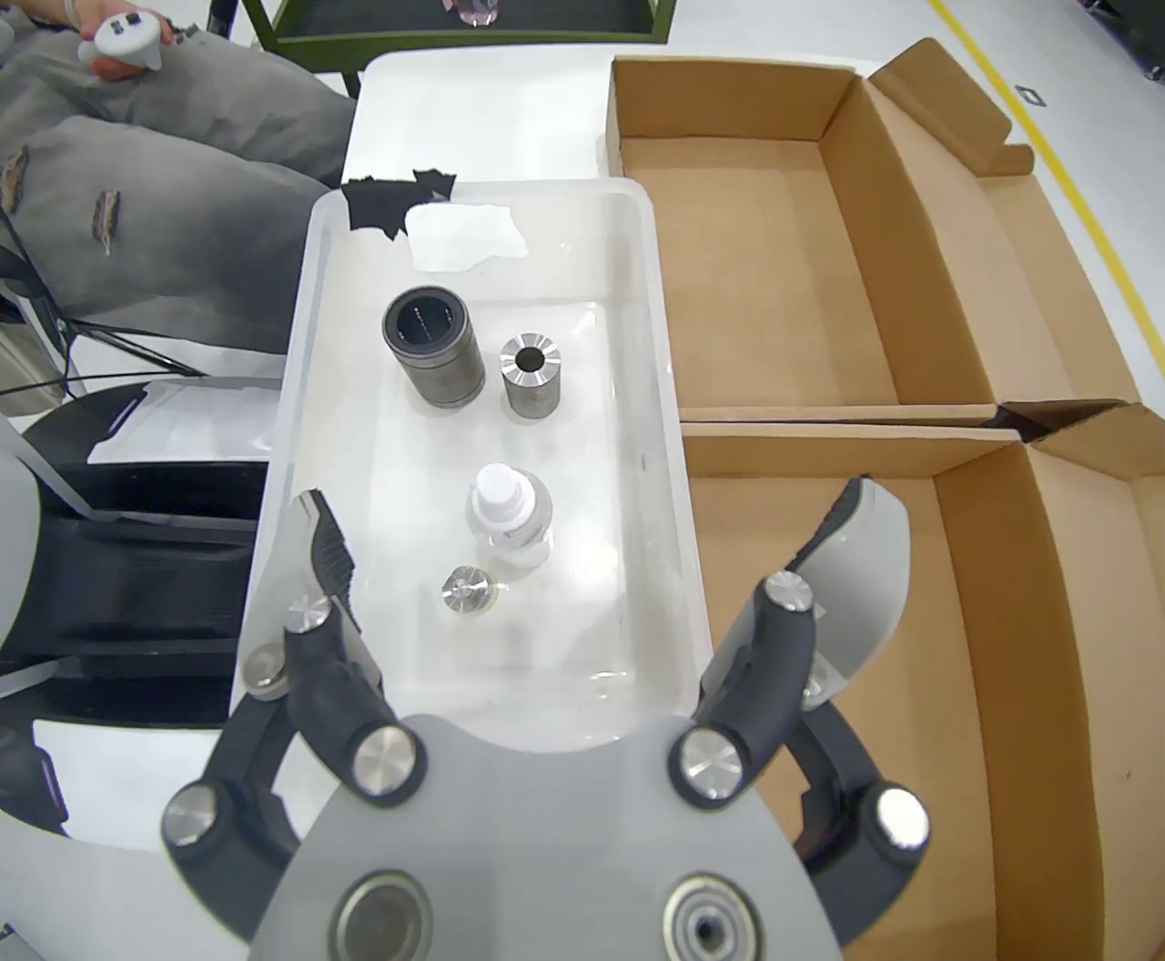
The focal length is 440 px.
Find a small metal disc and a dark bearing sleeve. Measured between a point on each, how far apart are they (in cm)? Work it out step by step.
Small metal disc: at (464, 588), depth ≈ 23.0 cm
Dark bearing sleeve: at (430, 348), depth ≈ 24.9 cm
Offset in the image plane ≈ 13.4 cm
Depth offset = 24.9 - 23.0 = 1.9 cm
Total distance = √(offset in the image plane² + depth offset²) = √(13.4² + 1.9²) = 13.5 cm
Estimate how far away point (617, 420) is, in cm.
31.0
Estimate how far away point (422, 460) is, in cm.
30.2
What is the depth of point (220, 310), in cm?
47.8
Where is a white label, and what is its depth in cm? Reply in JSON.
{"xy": [464, 237], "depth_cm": 28.0}
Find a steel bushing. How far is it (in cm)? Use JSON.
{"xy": [531, 377], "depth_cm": 26.5}
